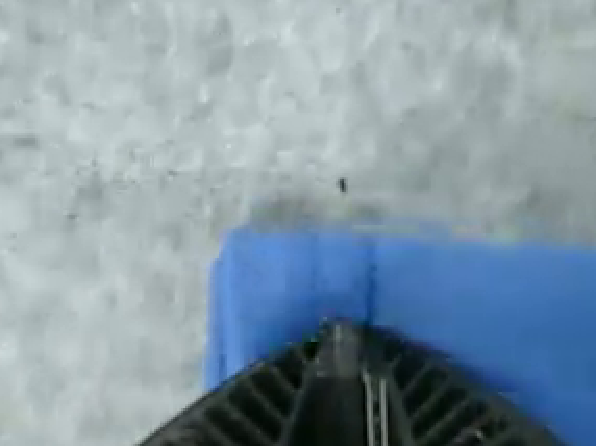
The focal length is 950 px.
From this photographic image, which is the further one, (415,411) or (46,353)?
(46,353)

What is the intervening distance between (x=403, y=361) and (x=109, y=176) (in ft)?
0.148

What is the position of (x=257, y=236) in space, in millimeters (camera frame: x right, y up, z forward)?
(-5, -2, 127)

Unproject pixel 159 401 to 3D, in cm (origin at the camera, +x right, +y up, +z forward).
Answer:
(-1.9, -2.4, 13.4)

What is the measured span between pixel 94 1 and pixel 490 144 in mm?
54

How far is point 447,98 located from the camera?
12.2cm

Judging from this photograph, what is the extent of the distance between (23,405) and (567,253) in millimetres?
76

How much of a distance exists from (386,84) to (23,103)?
0.047m

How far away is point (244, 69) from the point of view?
0.123 metres

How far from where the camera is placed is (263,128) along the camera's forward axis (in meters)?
0.124

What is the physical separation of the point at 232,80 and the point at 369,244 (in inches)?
1.10

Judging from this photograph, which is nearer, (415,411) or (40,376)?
(415,411)

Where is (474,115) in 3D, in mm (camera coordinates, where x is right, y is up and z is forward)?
(23, 14, 122)

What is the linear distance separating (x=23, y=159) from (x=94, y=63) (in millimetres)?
16

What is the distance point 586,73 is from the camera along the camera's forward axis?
0.120m

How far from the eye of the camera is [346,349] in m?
0.117

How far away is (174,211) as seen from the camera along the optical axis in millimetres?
127

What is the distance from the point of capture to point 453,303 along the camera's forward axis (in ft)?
0.404

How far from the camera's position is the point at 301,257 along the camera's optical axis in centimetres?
12.6

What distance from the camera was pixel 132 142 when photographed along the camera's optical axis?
12.6 centimetres
